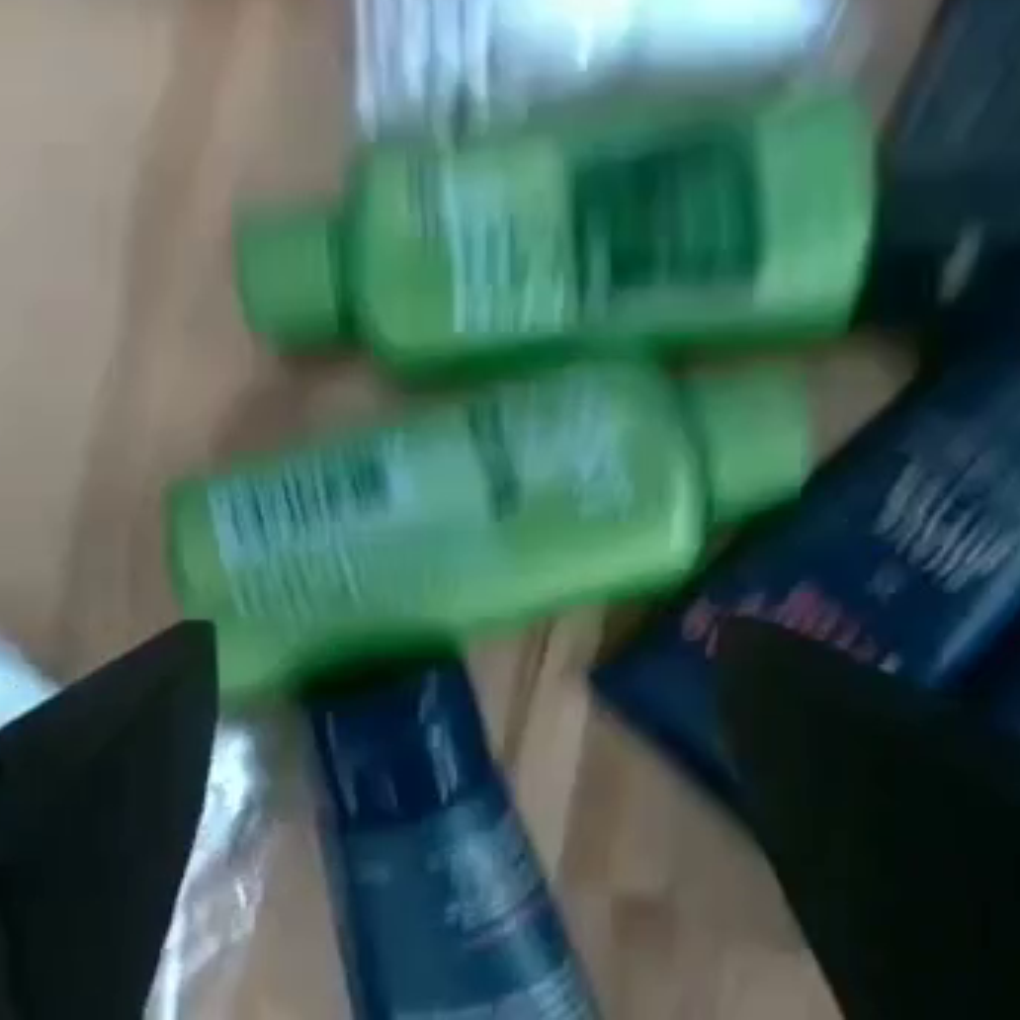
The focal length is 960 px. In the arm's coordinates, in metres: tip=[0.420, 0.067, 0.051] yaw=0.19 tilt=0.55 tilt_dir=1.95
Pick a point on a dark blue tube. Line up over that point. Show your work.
Dark blue tube: pixel (434, 840)
Spot straight below the gripper: (491, 655)
Error right in the picture ≈ -0.008 m
Error up in the picture ≈ -0.027 m
Picture right, in the arm's axes = (cos(yaw), sin(yaw)) = (cos(0.19), sin(0.19)) = (0.982, 0.189)
Picture up, in the arm's axes = (-sin(yaw), cos(yaw)) = (-0.189, 0.982)
Move = error right × picture right + error up × picture up = -0.008 × (0.982, 0.189) + (-0.027) × (-0.189, 0.982) = (-0.003, -0.028) m
Target = tip + move = (0.420, 0.067) + (-0.003, -0.028) = (0.417, 0.039) m
Distance to move = √((-0.003)² + (-0.028)²) = 0.028 m
Lined up to begin with (within 0.02 m)? 0.028 ≥ 0.02, so no
